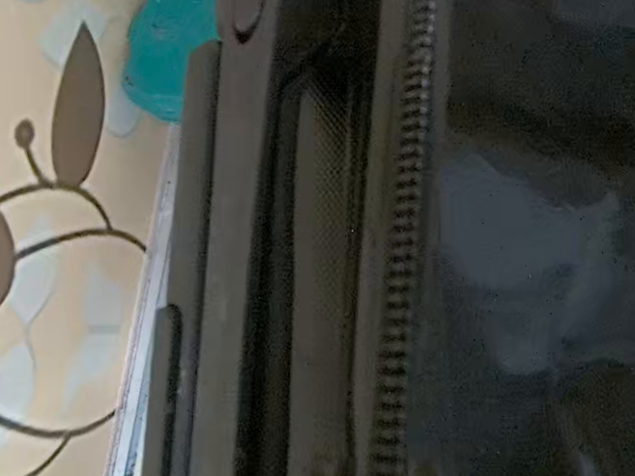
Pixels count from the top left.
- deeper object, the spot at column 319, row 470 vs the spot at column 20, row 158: the spot at column 20, row 158
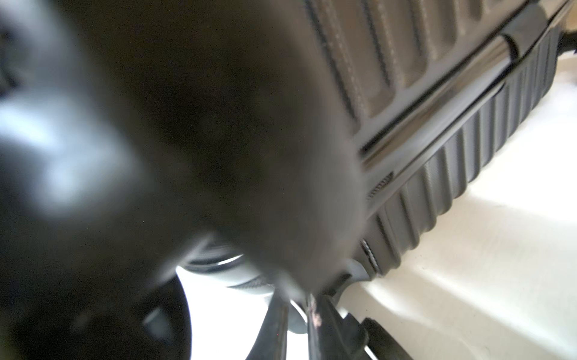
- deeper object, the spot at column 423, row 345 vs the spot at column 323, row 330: the spot at column 423, row 345
